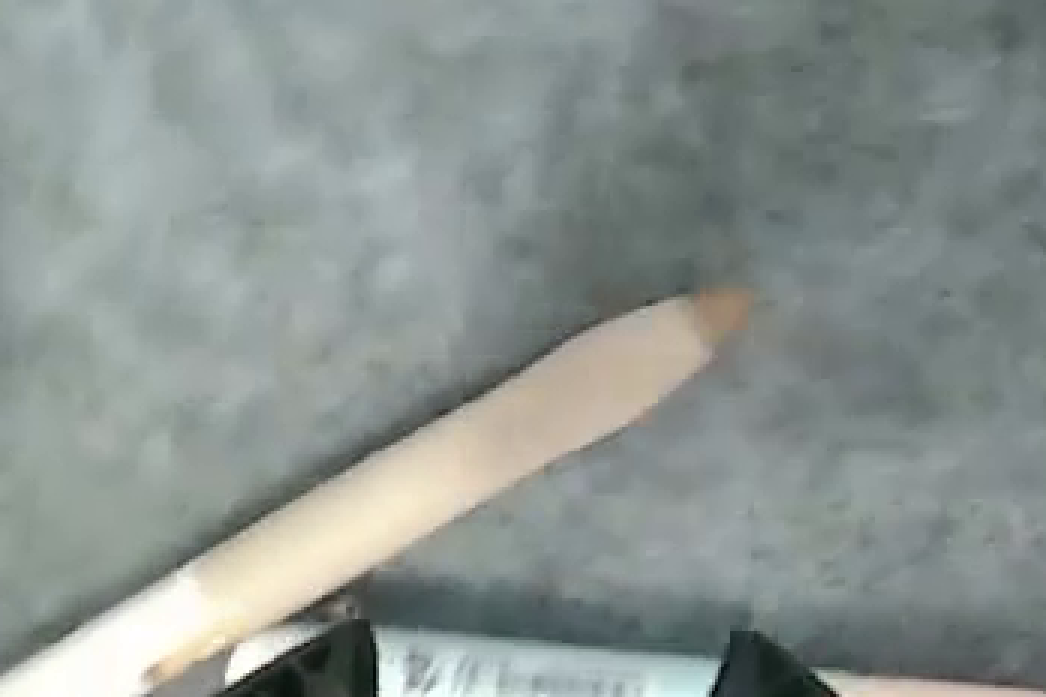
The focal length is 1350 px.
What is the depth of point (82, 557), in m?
0.16
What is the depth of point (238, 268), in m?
0.15
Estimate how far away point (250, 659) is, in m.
0.16
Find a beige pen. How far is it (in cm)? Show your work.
Position in the image: (590, 389)
Opposite edges: (209, 550), (257, 630)
Apparent size = sqrt((257 - 209)^2 + (630 - 550)^2) = 93 px
Real size ≈ 1.1 cm
Depth = focal length * real size / apparent size = 1350 * 1.1 / 93 = 16.0 cm
